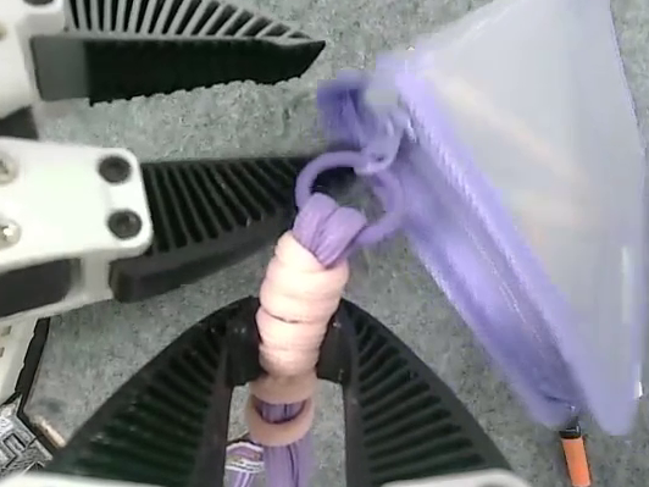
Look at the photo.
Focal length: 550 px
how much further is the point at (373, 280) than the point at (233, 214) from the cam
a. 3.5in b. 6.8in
b.
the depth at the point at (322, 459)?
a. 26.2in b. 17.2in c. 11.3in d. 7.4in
c.
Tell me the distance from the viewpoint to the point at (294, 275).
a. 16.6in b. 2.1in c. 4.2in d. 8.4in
c.
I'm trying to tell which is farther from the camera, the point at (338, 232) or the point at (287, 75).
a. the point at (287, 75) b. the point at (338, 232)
a.
